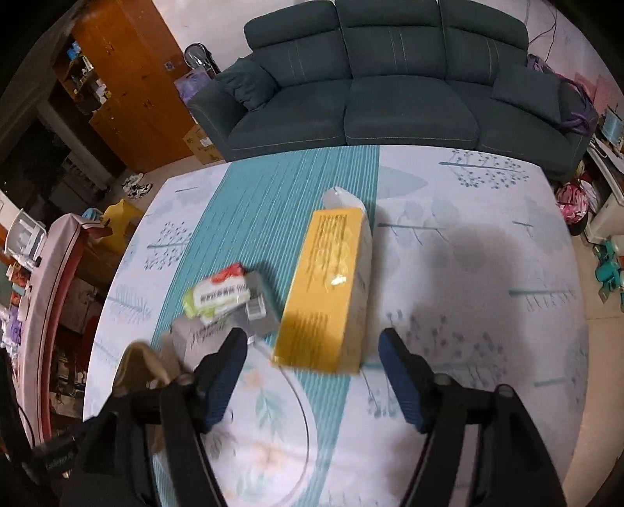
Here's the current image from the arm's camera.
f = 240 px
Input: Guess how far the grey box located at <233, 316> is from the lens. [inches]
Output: 7.5 inches
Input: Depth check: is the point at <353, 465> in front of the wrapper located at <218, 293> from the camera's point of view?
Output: Yes
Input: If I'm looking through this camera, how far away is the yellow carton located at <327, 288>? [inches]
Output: 5.9 inches
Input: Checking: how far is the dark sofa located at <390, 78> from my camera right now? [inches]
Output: 37.9 inches
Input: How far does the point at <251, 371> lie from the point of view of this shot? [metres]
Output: 0.188 metres
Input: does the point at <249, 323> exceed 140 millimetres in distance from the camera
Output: Yes
